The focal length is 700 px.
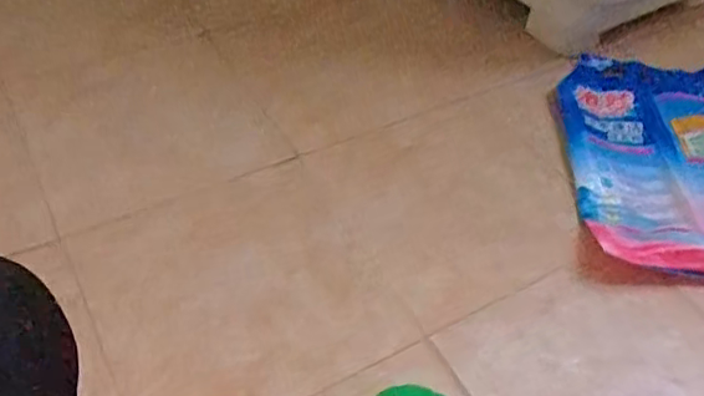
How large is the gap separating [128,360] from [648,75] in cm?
86.9

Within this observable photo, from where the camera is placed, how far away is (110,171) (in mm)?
991

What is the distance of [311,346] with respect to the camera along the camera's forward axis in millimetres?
742

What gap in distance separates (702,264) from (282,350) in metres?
0.503

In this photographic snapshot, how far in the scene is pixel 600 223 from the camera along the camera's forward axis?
85.9 cm

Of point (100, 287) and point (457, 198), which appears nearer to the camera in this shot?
point (100, 287)

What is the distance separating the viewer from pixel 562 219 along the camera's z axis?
863mm

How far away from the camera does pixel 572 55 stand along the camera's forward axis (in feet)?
3.649

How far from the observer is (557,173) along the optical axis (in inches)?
36.27

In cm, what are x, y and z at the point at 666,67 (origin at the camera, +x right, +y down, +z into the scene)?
(50.7, -21.0, 111.4)

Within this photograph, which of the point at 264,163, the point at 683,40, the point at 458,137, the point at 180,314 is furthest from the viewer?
the point at 683,40

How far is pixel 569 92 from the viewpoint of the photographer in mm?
1026

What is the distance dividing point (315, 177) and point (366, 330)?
231 millimetres

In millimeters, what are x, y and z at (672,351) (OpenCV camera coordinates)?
(339, 162, 746)

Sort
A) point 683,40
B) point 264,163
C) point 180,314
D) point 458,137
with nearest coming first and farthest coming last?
1. point 180,314
2. point 264,163
3. point 458,137
4. point 683,40

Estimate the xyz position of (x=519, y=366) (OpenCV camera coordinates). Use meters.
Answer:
(0.172, 0.173, 0.724)

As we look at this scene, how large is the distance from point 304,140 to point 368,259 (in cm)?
18.7

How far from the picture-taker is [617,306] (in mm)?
782

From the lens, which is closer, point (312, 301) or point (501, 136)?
point (312, 301)

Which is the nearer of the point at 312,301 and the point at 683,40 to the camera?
the point at 312,301

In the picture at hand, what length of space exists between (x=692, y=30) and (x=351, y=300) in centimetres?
76.2

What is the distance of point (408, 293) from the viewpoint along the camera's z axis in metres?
0.794

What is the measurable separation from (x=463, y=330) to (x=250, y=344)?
0.226m
